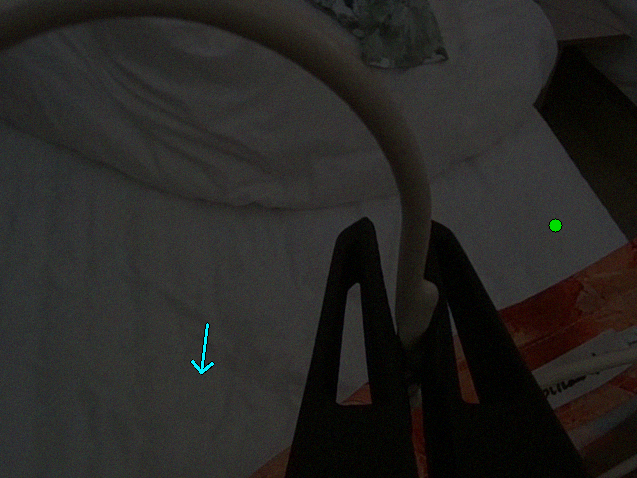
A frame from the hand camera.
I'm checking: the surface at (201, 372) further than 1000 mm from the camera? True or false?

false

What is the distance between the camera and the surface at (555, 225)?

960 mm

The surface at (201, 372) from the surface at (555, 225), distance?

642 mm

